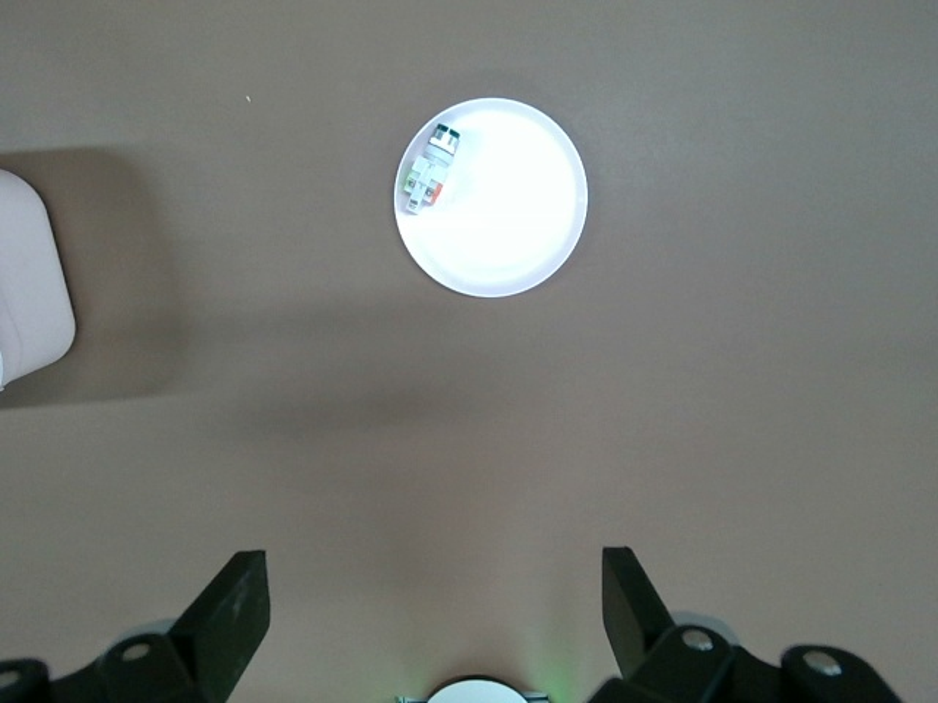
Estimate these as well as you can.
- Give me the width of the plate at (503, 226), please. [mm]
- 185 mm
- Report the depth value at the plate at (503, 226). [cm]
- 56.1 cm
